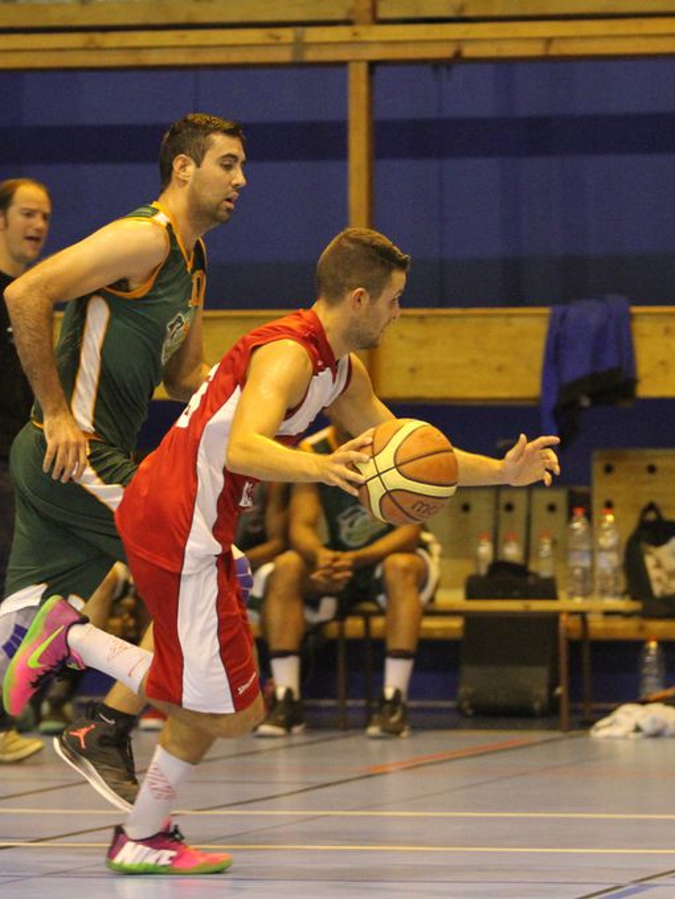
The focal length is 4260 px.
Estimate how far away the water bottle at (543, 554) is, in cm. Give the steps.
Edge pixels: (544, 531), (544, 578)
Actual size ≈ 21.9 cm
Size in pixels = 578 - 531 = 47 px
Distance = focal length × actual size / size in pixels = 4260 × 21.9 / 47 = 1985.0 cm
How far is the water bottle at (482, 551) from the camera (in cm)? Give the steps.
Edge pixels: (484, 532), (484, 574)
Actual size ≈ 19.6 cm
Size in pixels = 574 - 532 = 42 px
Distance = focal length × actual size / size in pixels = 4260 × 19.6 / 42 = 1988.0 cm
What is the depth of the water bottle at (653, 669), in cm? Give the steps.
Edge pixels: (652, 637), (652, 700)
Actual size ≈ 27.6 cm
Size in pixels = 700 - 637 = 63 px
Distance = focal length × actual size / size in pixels = 4260 × 27.6 / 63 = 1866.3 cm
